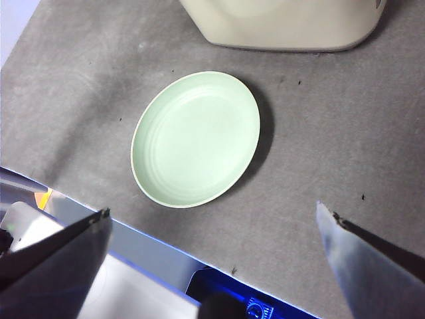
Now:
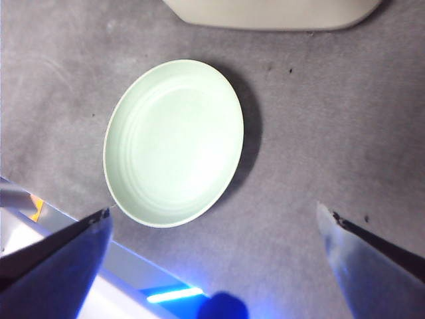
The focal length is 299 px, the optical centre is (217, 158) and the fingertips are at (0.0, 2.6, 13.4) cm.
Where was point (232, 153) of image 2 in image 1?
[247, 147]
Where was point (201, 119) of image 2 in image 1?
[221, 120]
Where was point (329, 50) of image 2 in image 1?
[331, 67]
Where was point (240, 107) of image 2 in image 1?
[258, 109]
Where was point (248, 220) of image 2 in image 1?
[260, 203]
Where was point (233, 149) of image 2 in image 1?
[249, 144]
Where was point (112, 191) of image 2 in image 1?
[137, 180]
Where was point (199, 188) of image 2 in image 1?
[216, 177]
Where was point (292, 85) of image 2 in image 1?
[300, 93]
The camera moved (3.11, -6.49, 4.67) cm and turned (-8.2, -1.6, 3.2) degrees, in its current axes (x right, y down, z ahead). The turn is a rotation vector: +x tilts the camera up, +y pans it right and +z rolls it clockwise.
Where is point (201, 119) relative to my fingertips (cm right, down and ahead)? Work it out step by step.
In image 1: (221, 120)
Lens distortion: small
Corrected for the turn = (221, 120) rotated by (8.2, 1.6, -3.2) degrees = (226, 75)
Shift in y = 75 - 119 = -44 px
Pixels from centre = 75 - 158 = -83 px
Depth = (focal length * move down - pixels from centre * move ahead) / shift = (299 * (-6.49) - (-83) * 4.67) / (-44) = (-1940.51 - (-387.61)) / (-44) = -1552.9 / (-44) = 35.3 cm
Right of the camera = (x - centre x) * depth / focal length = (201 - 217) * 35.3 / 299 = -1.9 cm
Down from the camera = (y - centre y) * depth / focal length = (119 - 158) * 35.3 / 299 = -4.6 cm
Offset = (right, down, depth) - fingertips = (-1.9, -4.6, 35.3) - (0.0, 2.6, 13.4) = (-1.9, -7.2, 21.9) cm
Is that point where the fingertips would close? no
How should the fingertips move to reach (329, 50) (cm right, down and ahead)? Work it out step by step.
In image 1: (331, 67)
Lens distortion: small
Corrected for the turn = (331, 67) rotated by (8.2, 1.6, -3.2) degrees = (341, 9)
Shift in y = 9 - 50 = -41 px
Pixels from centre = 9 - 158 = -149 px
Depth = (focal length * move down - pixels from centre * move ahead) / shift = (299 * (-6.49) - (-149) * 4.67) / (-41) = (-1940.51 - (-695.83)) / (-41) = -1244.68 / (-41) = 30.4 cm
Right of the camera ≈ 11.3 cm
Down from the camera ≈ -10.9 cm
Offset = (right, down, depth) - fingertips = (11.3, -10.9, 30.4) - (0.0, 2.6, 13.4) = (11.3, -13.5, 17.0) cm
Is that point where the fingertips would close? no
